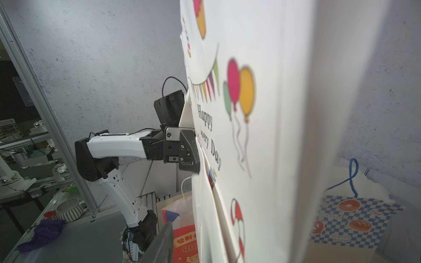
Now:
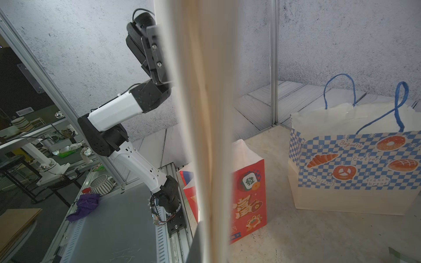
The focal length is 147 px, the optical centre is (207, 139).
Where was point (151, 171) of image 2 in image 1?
[133, 203]
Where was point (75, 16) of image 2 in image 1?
[87, 49]
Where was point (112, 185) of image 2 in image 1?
[82, 211]
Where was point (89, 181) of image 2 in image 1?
[55, 203]
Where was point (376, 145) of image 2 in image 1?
[338, 205]
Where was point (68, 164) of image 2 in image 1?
[34, 180]
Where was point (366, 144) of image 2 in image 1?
[330, 204]
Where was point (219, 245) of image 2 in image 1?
moved
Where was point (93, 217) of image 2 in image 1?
[52, 249]
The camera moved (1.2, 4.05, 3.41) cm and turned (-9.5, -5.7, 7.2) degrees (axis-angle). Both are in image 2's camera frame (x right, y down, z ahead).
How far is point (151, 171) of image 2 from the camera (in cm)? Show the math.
Same point in image 1: (133, 203)
Lens distortion: small, but non-square pixels can throw off triangulation
Depth by eye ~ 49.7 cm
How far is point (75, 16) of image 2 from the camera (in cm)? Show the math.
Same point in image 1: (87, 49)
Lens distortion: small, but non-square pixels can throw off triangulation
Depth by eye ~ 48.6 cm
